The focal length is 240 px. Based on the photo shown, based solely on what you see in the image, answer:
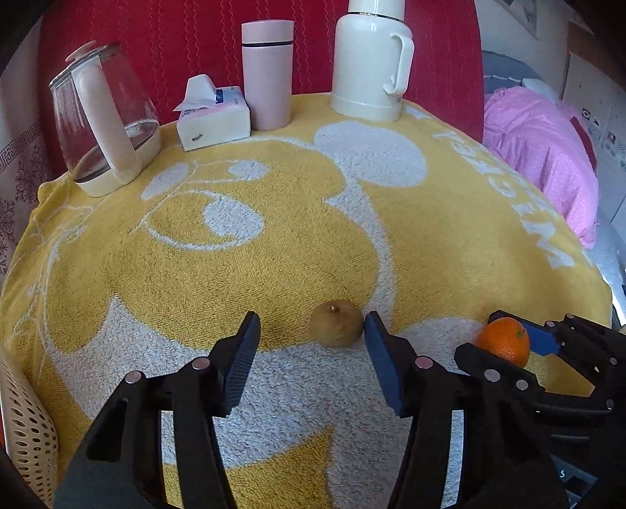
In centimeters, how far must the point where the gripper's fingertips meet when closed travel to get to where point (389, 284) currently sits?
5.8

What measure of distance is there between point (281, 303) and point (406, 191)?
0.514 ft

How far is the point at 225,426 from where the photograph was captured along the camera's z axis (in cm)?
9.6

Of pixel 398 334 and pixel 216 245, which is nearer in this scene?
pixel 398 334

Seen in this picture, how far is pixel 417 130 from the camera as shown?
0.312 metres

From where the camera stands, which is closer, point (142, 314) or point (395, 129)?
point (142, 314)

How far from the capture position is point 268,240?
170 mm

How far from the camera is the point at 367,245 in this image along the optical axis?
0.171m

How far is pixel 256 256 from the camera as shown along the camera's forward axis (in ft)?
0.530

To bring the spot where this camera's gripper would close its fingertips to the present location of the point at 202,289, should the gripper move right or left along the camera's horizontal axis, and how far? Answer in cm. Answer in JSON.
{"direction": "left", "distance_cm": 7.0}

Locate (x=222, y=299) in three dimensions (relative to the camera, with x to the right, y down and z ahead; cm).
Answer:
(-5.5, 2.7, 14.2)

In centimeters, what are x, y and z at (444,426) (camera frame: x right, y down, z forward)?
(3.7, 4.7, 4.6)

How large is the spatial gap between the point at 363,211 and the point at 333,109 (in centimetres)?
26.1

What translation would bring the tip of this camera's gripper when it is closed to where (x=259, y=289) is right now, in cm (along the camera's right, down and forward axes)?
(-3.1, -1.4, 1.7)

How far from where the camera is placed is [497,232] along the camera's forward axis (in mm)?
184

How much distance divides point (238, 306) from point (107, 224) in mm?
177

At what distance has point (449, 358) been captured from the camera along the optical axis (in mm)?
119

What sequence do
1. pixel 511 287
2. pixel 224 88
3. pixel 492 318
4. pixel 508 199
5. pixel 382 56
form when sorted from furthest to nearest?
1. pixel 224 88
2. pixel 382 56
3. pixel 508 199
4. pixel 511 287
5. pixel 492 318

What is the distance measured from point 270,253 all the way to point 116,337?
0.424ft

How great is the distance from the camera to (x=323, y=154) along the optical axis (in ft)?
0.782

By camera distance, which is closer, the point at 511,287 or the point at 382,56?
the point at 511,287

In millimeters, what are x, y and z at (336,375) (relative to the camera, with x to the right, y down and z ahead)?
(14, 63, 117)

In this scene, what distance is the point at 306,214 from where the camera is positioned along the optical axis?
18.7 centimetres

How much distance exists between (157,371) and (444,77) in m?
1.114

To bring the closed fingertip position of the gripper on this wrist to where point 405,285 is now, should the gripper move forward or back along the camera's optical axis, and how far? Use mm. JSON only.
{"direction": "forward", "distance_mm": 20}

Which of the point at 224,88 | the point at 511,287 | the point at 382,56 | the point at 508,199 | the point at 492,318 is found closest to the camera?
the point at 492,318

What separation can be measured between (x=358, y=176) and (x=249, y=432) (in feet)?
0.723
